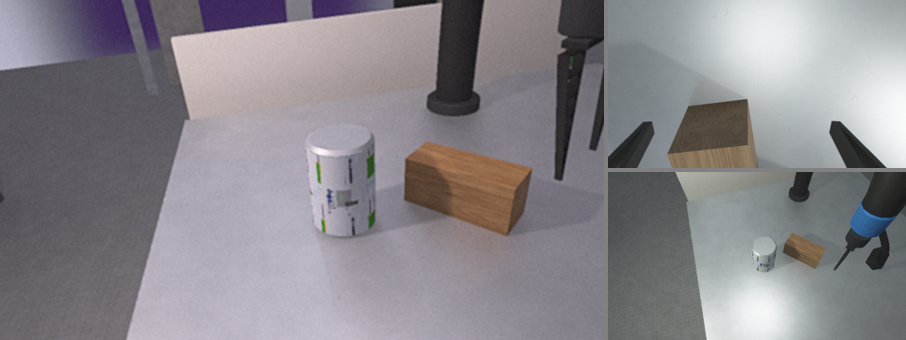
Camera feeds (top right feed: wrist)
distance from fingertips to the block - 0.07m
